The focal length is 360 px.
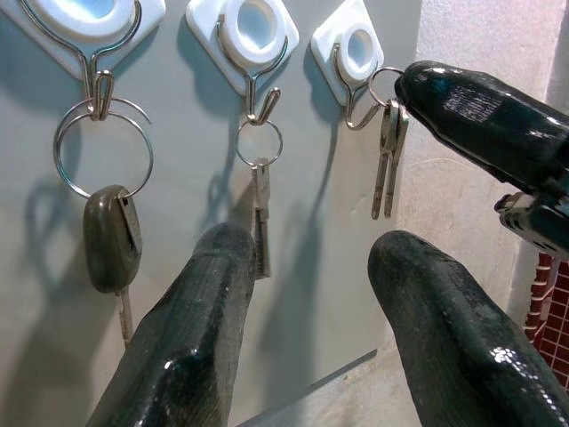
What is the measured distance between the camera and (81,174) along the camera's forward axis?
122mm

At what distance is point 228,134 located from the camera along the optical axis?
0.508 feet

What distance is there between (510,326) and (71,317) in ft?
0.446

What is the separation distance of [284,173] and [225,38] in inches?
2.61

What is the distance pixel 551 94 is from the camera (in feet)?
1.327

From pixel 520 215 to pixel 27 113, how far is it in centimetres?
18.3

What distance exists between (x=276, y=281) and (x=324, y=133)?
0.082m

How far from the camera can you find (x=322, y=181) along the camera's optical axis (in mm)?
196

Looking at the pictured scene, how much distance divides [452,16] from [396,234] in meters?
0.231

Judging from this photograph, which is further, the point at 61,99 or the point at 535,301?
the point at 535,301

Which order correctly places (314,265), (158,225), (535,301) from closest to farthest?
(158,225)
(314,265)
(535,301)

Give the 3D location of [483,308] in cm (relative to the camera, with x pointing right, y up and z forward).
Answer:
(3.5, -1.7, 6.4)

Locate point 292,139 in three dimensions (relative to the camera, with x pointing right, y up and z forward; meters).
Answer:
(0.002, 0.036, 0.177)

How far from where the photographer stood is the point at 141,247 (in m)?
0.127

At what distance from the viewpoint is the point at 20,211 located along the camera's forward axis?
113mm

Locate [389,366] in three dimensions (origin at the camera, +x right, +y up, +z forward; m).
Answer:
(0.082, -0.125, 0.291)

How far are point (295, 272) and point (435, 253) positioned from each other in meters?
0.121

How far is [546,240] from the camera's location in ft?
0.473

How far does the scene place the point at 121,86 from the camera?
0.124m

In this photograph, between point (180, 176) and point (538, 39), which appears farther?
point (538, 39)

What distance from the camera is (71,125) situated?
117mm

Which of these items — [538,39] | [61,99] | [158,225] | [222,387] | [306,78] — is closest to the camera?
[222,387]
